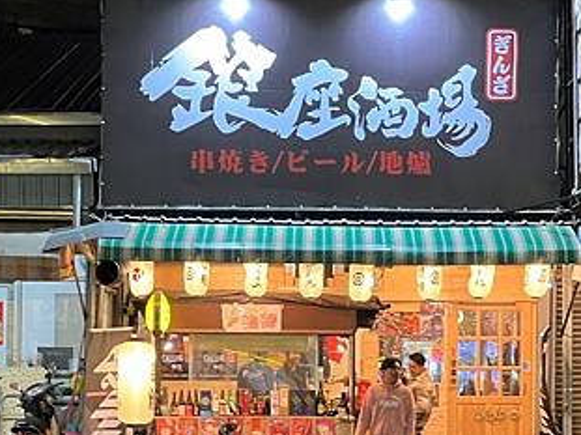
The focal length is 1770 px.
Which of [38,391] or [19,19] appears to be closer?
[38,391]

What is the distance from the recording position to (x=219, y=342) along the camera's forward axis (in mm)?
22170

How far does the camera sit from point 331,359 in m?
22.3

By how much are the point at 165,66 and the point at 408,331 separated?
566 centimetres

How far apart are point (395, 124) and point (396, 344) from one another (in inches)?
171

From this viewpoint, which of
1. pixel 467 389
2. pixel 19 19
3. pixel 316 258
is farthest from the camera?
pixel 19 19

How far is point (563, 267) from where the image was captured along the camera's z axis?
22148mm

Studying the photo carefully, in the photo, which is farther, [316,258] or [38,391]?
[38,391]

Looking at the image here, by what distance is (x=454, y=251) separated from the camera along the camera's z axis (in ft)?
68.2

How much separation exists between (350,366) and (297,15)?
4467 millimetres

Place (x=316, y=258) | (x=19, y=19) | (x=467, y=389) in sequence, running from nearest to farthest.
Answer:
1. (x=316, y=258)
2. (x=467, y=389)
3. (x=19, y=19)

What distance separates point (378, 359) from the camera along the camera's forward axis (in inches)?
980

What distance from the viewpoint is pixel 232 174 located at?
2211 centimetres

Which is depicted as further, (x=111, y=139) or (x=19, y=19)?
(x=19, y=19)

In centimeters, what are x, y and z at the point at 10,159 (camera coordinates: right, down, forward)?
(-381, -79, 2428)

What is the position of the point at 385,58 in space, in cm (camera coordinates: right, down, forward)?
(119, -199, 2217)

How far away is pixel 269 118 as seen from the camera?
22.1 m

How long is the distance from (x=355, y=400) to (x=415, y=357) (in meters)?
1.57

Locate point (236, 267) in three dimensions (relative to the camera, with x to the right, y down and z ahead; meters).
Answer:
(-0.73, 0.68, 24.01)

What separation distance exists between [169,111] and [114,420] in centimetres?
389

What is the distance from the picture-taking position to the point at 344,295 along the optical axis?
23.3 m

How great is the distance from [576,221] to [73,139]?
791 cm

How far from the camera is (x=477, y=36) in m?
22.1
